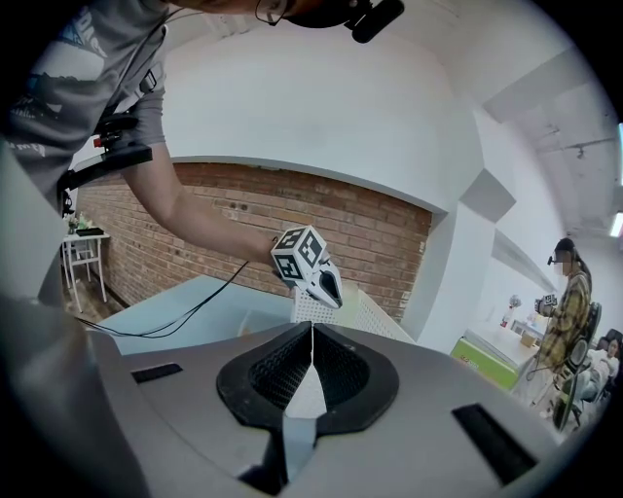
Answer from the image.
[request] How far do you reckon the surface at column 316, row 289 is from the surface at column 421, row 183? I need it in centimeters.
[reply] I'd say 70.8 cm.
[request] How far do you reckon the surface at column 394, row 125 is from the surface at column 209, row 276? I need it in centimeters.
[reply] I'd say 130.8 cm.
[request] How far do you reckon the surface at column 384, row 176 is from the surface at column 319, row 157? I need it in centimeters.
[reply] I'd say 30.0 cm.
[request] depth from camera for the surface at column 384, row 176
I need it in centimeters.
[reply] Roughly 57.5 cm.
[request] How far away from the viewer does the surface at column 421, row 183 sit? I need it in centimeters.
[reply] It's about 57.4 cm away.
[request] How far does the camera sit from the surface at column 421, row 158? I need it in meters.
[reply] 0.552 m, roughly.
